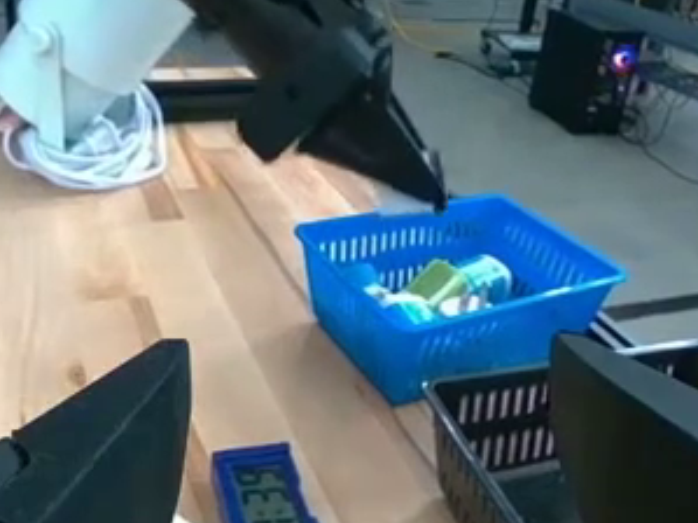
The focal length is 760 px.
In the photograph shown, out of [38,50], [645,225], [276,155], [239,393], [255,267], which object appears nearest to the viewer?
[276,155]

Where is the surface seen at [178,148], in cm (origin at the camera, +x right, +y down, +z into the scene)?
(-15.5, -10.3, 68.3)

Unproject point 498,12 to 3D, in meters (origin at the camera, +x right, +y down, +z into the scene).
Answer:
(0.930, -1.561, 4.795)

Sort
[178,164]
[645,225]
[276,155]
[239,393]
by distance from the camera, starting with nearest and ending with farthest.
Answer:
[276,155] < [239,393] < [178,164] < [645,225]

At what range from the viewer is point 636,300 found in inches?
88.56

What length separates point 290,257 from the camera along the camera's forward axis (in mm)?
520

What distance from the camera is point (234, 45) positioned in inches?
14.10

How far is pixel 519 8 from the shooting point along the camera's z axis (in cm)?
479.9

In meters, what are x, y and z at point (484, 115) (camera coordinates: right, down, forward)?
(0.646, -0.704, 3.691)

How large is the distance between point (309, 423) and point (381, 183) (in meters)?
0.12

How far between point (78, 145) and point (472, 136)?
2.93m

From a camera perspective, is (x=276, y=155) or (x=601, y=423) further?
(x=276, y=155)

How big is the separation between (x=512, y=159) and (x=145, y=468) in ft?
10.45

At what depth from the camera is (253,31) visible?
1.146ft

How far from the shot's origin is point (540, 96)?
12.173 feet

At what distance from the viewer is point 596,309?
0.41m

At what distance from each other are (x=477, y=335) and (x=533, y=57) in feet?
13.50

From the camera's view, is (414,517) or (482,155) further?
(482,155)

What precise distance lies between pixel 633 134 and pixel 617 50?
18.20 inches

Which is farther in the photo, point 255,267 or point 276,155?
point 255,267

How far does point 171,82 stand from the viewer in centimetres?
80.5

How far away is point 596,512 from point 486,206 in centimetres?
40.4

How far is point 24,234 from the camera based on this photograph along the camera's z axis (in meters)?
0.51
